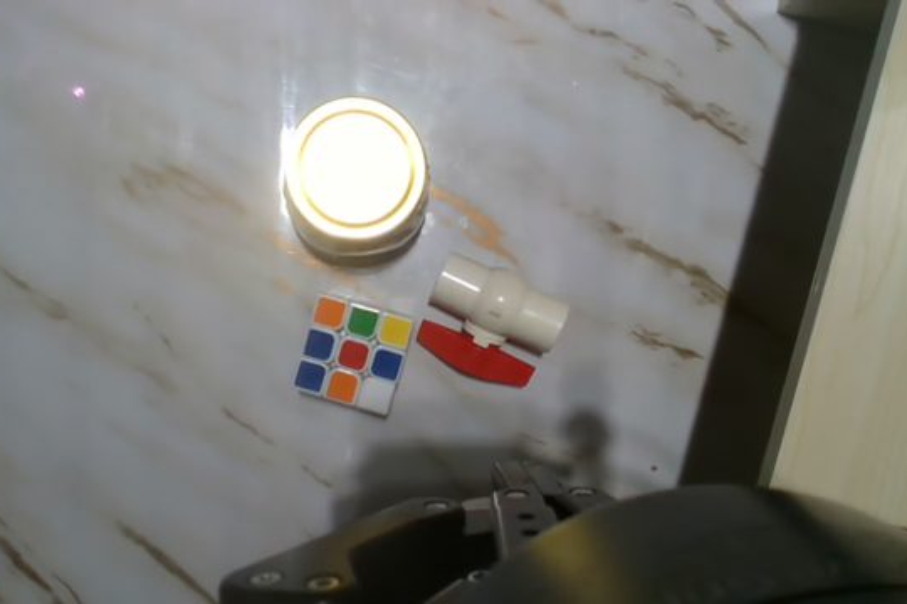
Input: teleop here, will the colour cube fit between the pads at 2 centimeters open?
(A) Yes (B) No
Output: (B)
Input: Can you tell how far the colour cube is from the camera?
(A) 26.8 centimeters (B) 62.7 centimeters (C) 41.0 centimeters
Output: (C)
